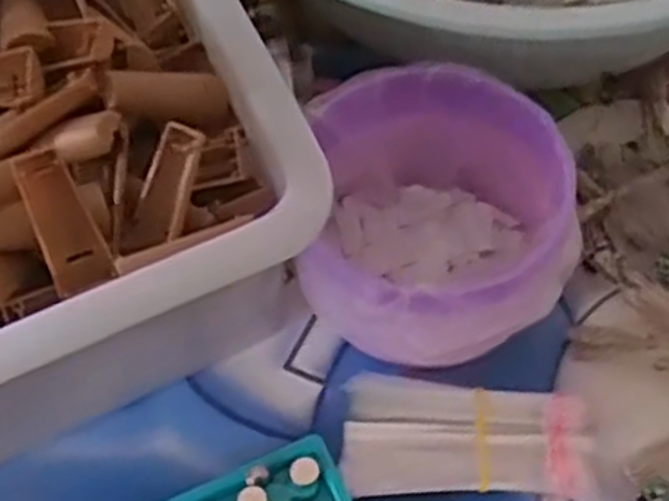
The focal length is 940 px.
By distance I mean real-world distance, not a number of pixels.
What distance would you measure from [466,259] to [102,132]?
0.158 meters

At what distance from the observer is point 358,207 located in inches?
16.72

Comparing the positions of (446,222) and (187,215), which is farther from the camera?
(446,222)

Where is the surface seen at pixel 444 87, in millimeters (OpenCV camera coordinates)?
(45, -66, 382)

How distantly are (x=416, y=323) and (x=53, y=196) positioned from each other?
131 mm

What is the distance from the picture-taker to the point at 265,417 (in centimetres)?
40.2

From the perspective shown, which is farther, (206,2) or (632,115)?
(632,115)

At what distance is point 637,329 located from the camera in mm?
405

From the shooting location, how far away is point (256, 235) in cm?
33.5

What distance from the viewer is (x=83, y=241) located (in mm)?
337

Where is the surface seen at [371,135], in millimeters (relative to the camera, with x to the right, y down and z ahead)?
(16, -48, 397)

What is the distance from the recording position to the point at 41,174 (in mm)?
323

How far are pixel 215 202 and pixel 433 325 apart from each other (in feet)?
0.304

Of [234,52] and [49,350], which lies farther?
[234,52]

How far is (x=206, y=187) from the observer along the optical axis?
1.151 ft

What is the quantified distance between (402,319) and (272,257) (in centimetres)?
5.1

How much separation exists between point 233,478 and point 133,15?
19.0 cm

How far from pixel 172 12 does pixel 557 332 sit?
0.210m

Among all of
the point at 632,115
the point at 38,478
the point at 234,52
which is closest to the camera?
the point at 234,52

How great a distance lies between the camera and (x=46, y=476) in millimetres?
404

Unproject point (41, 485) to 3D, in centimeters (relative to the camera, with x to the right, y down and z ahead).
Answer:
(-12.2, 9.9, 40.3)

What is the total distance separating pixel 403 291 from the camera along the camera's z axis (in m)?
0.327

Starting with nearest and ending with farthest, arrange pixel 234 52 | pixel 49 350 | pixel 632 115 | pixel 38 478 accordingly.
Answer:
pixel 49 350 < pixel 234 52 < pixel 38 478 < pixel 632 115
